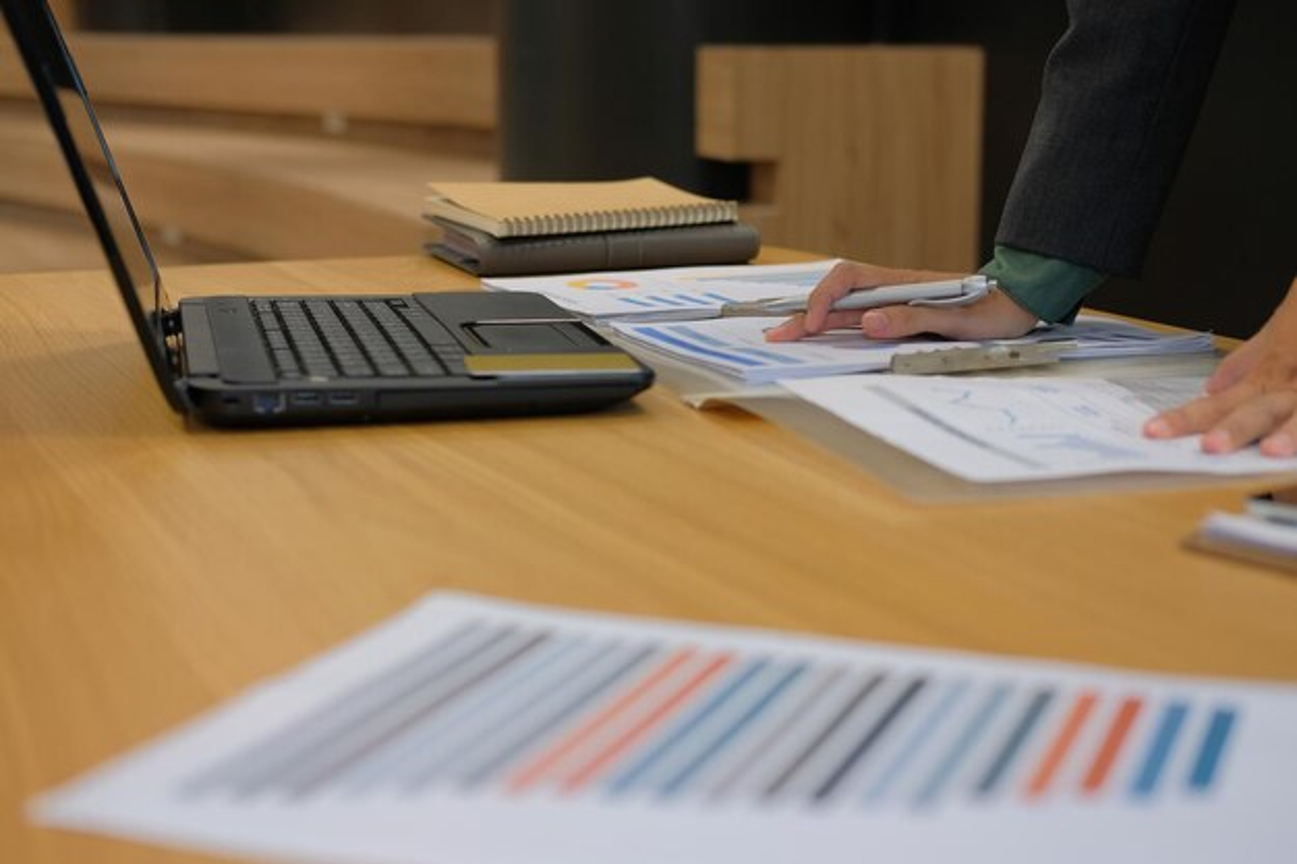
How much distance lies between the document with graph located at x=670, y=289 and the laptop keyboard located at x=355, y=338, point to point?
Answer:
They're about 0.37 m apart.
What's the depth to the document with graph located at x=670, y=289?
Answer:
Close to 1.77 m.
How far is the spiral notebook from me, looking through this camera?
Answer:
1.94 m from the camera.
Checking: how far is the laptop keyboard from my camera right now?
Answer:
It's 1.44 m away.
The white paper document located at x=875, y=355 — depth?
Answer:
Its depth is about 1.48 m.
Tell me the distance from the camera to pixel x=133, y=492.
Answer:
About 1.24 m.
Out of the green shirt cuff and pixel x=1206, y=693, which one is the farther away?
Answer:
My answer is the green shirt cuff.
Using depth, how far is the green shirt cuff located at x=1043, y=282 from the spiral notebook located at x=574, y=206?
Answer:
Close to 0.45 m.
